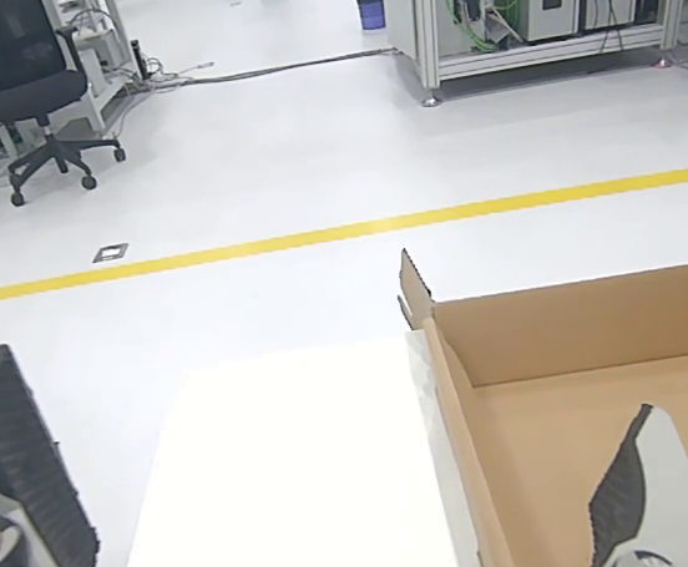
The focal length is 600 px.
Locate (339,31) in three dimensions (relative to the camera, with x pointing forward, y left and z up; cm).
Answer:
(464.8, 3.7, 183.2)

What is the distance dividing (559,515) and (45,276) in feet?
7.699

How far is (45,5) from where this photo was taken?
303.3 centimetres

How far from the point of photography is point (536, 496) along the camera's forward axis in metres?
0.342

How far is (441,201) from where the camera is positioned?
2292 mm

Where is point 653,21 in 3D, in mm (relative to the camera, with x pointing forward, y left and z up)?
(3202, -1555, 1308)

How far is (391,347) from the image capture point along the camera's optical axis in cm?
49.4

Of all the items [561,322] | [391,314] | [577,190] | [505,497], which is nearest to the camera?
[505,497]

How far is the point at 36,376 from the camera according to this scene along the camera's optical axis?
1742 millimetres

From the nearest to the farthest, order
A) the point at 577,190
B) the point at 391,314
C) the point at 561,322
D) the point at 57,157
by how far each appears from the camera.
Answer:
the point at 561,322 < the point at 391,314 < the point at 577,190 < the point at 57,157

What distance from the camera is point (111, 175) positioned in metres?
3.068

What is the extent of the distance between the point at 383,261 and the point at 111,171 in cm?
179.6

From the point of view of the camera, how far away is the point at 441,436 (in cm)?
40.0

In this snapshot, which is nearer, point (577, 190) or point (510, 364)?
point (510, 364)

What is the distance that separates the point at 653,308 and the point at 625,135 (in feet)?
7.786

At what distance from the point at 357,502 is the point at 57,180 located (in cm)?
321.9

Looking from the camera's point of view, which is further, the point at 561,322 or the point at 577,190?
the point at 577,190

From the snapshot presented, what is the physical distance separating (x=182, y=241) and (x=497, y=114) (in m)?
1.568

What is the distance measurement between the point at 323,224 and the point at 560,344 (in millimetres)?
1892

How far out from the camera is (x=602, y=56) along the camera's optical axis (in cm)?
332.9

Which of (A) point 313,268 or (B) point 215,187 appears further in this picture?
(B) point 215,187

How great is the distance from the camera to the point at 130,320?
191.1cm

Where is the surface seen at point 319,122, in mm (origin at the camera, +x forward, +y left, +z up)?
(3190, 126, 814)
